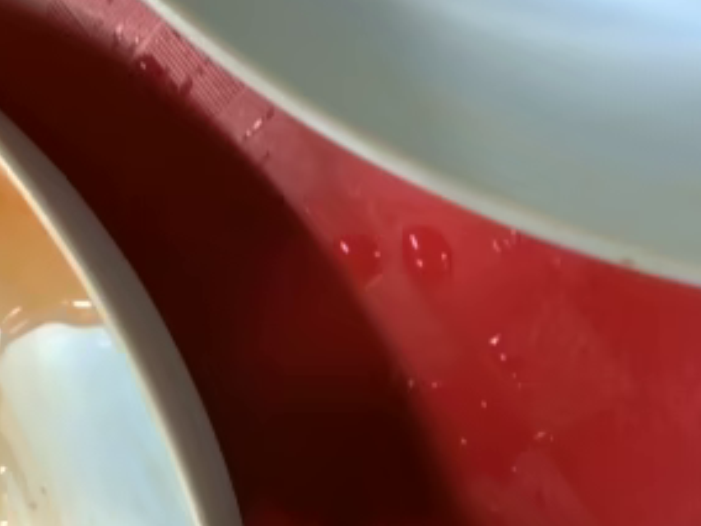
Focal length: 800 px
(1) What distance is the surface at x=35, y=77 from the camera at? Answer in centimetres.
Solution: 10 centimetres.
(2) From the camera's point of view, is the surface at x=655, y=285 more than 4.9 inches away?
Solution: No.
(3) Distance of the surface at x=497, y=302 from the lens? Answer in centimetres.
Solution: 9 centimetres.
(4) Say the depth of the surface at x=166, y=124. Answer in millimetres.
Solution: 95 millimetres.
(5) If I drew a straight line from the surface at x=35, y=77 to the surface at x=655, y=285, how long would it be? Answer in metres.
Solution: 0.08 metres.
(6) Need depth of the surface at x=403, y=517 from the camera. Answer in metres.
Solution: 0.10 metres.
